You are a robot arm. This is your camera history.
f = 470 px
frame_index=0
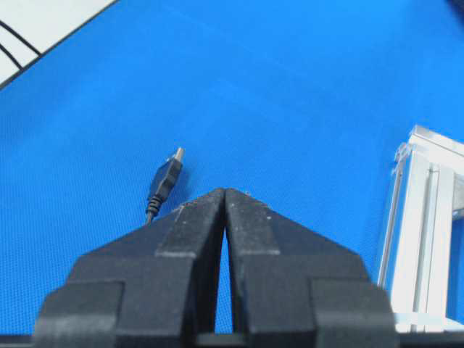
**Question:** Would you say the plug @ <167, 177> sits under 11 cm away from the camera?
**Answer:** no

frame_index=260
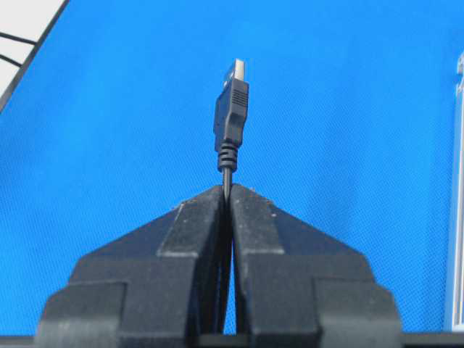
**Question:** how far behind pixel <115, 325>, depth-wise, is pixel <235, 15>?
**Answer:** 22.0 cm

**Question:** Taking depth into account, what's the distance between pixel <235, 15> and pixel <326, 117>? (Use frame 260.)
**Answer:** 9.1 cm

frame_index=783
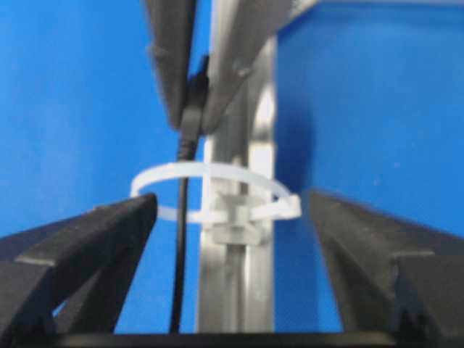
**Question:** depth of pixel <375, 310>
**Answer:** 11.8 cm

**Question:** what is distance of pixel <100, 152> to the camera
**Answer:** 23.4 cm

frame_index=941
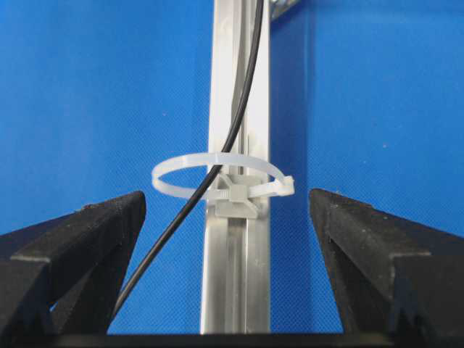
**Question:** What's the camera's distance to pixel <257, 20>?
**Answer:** 24.0 cm

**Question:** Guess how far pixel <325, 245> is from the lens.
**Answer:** 13.8 cm

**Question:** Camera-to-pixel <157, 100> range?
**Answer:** 26.3 cm

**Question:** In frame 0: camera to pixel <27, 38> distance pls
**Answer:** 33.3 cm

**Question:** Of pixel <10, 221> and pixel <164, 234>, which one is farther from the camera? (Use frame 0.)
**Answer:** pixel <10, 221>

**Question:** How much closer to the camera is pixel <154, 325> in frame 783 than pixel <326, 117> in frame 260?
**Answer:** 6.0 cm

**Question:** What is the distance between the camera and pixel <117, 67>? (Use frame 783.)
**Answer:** 25.5 cm

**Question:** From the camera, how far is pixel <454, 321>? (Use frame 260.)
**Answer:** 20.7 cm

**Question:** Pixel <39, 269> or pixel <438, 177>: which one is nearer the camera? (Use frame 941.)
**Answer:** pixel <39, 269>

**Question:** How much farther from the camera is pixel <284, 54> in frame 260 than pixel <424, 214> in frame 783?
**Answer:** 6.0 cm

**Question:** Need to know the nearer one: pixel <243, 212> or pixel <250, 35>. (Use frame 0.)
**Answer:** pixel <243, 212>

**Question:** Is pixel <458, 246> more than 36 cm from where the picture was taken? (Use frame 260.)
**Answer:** no

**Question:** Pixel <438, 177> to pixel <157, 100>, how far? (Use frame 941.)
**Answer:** 15.6 cm

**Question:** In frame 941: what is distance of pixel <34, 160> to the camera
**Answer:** 25.1 cm

